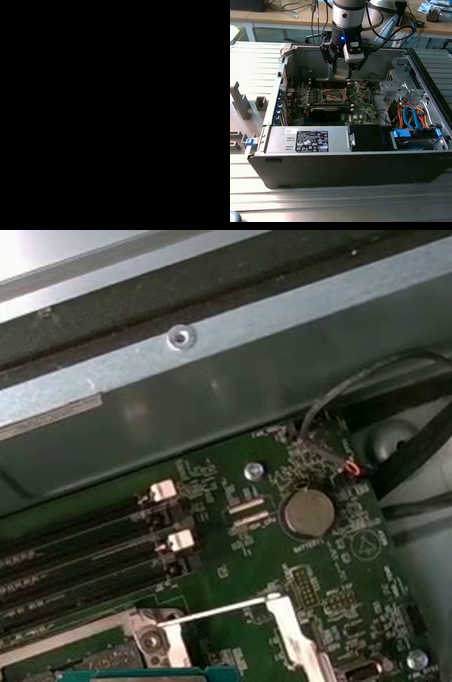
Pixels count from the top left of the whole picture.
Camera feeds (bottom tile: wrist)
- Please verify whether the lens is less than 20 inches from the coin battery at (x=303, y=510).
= Yes
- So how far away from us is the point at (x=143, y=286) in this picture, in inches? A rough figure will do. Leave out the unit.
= 5
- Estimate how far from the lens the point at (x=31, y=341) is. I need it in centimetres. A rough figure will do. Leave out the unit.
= 12
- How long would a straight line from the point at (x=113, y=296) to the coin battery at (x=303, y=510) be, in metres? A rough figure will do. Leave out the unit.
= 0.16
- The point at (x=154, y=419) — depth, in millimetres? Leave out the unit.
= 198
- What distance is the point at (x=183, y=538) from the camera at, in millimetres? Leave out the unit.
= 246
